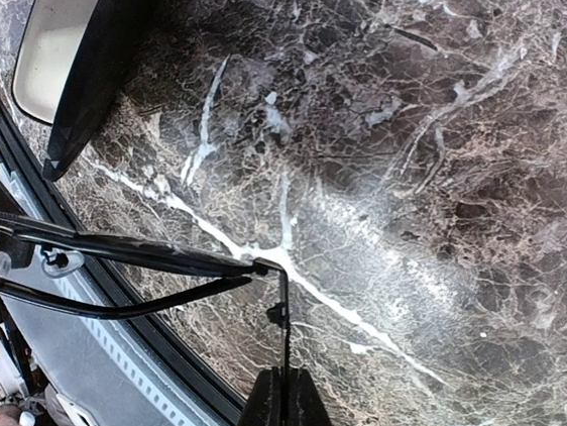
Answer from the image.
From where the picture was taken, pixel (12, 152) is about 322mm away.
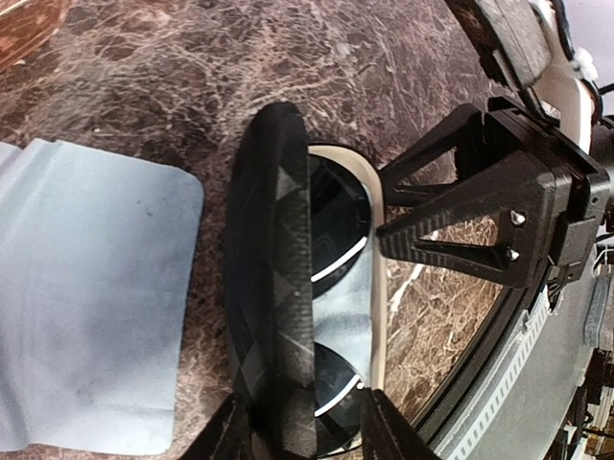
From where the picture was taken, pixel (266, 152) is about 102mm away.
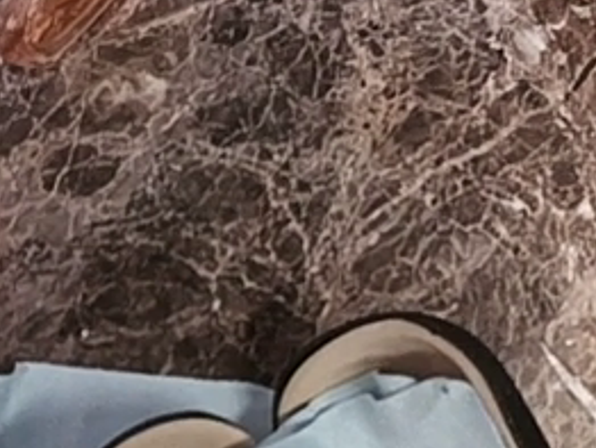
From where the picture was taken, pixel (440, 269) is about 198mm away.
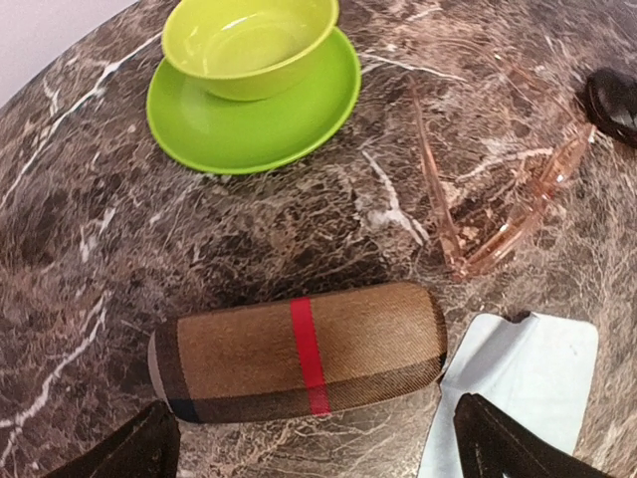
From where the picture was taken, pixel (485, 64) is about 228mm away.
